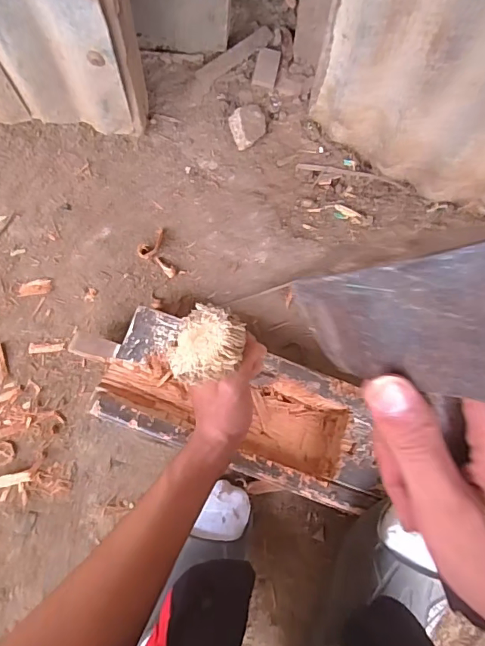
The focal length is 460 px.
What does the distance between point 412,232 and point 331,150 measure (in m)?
0.16

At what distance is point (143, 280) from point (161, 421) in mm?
184

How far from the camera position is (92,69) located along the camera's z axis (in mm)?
483

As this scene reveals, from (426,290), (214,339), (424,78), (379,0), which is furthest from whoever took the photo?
(424,78)

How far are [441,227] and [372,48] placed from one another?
0.924ft

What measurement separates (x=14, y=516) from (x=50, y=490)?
50 mm

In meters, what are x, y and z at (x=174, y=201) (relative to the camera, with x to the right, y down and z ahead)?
(-0.090, -0.161, 0.607)

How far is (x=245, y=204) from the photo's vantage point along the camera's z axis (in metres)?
0.61

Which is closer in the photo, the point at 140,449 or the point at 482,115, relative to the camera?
the point at 482,115

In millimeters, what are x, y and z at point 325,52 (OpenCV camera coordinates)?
(95, -308, 522)

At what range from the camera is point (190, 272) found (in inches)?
23.30

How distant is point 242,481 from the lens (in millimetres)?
550

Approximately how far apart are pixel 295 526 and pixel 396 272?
489 mm

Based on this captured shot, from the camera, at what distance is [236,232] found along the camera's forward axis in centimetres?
60.1

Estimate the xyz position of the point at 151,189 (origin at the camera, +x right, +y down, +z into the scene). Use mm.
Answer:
(-120, -176, 607)

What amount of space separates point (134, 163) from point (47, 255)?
0.17 metres

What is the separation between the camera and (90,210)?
0.60 m

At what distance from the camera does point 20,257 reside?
1.908 ft

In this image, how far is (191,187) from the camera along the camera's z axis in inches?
24.08

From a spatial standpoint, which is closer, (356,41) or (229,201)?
(356,41)

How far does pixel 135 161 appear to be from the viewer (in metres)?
0.61

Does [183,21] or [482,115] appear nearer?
[482,115]

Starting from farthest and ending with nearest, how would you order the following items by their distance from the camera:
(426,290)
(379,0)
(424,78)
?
1. (424,78)
2. (379,0)
3. (426,290)
